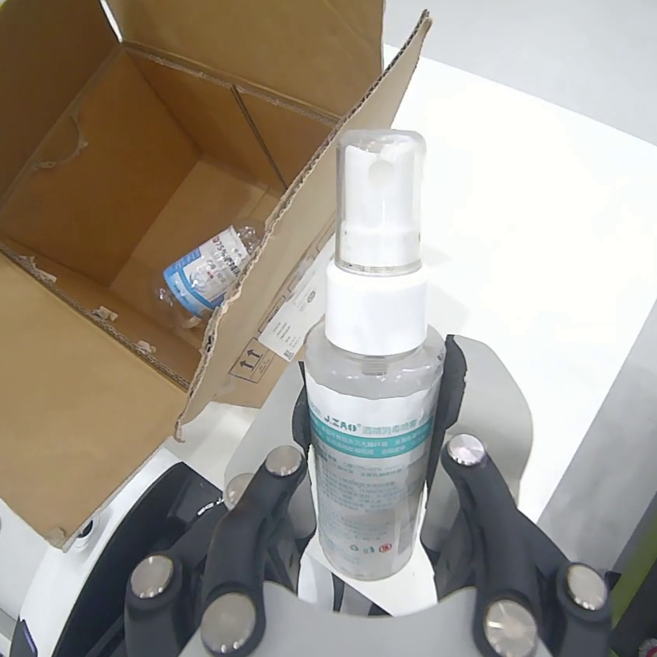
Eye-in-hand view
If an object at the centre and the box @ 92,149 were listed from left to right, would the box @ 92,149 be listed after or before the centre object? Before
If this photo were rotated 180 degrees, which side would the box @ 92,149 be on, right or left? Right
